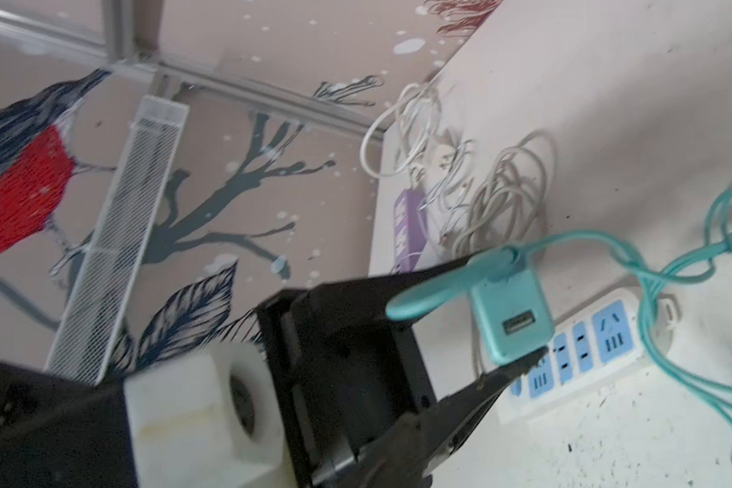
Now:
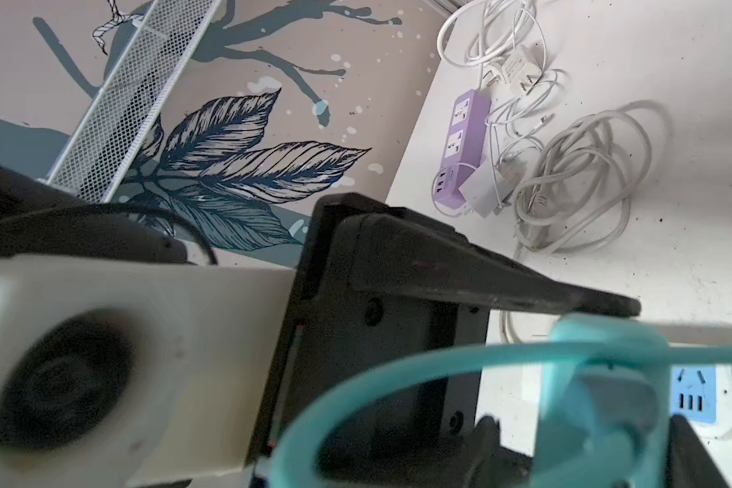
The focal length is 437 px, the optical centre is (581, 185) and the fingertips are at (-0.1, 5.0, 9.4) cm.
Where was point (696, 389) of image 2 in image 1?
[614, 329]
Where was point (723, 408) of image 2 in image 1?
[635, 329]
